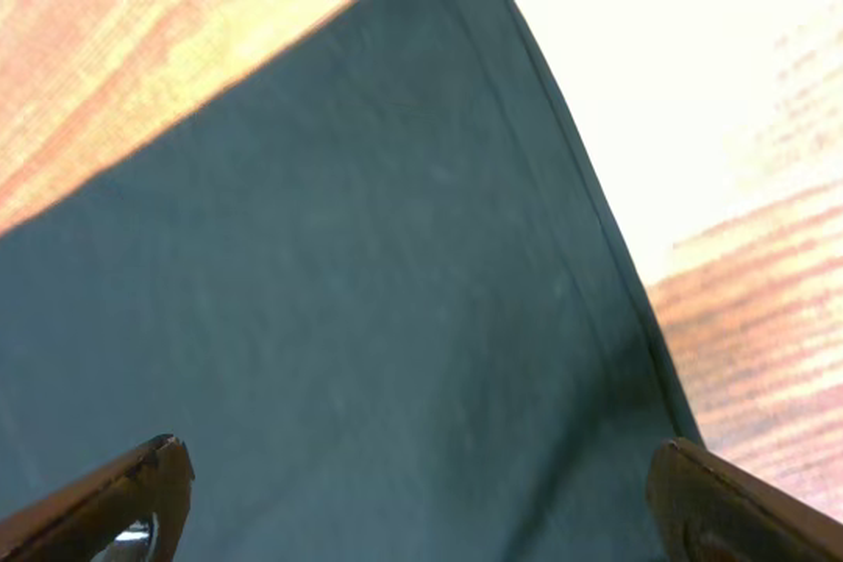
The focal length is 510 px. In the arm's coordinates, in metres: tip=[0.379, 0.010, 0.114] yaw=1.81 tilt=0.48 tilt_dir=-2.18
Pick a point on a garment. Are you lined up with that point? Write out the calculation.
Garment: pixel (327, 294)
Where the gripper would land: (517, 343)
Gap right in the image: about -0.091 m
Gap up in the image: about 0.017 m
Image right, in the arm's axes = (cos(yaw), sin(yaw)) = (cos(1.81), sin(1.81)) = (-0.237, 0.972)
Image up, in the arm's axes = (-sin(yaw), cos(yaw)) = (-0.972, -0.237)
Move = gap right * image right + gap up * image up = -0.091 * (-0.237, 0.972) + 0.017 * (-0.972, -0.237) = (0.005, -0.092) m
Goal = tip + move = (0.379, 0.010) + (0.005, -0.092) = (0.384, -0.082) m
Length of the move = sqrt(0.005^2 + (-0.092)^2) = 0.092 m
Lined up (within 0.02 m)? 0.092 >= 0.02, so no
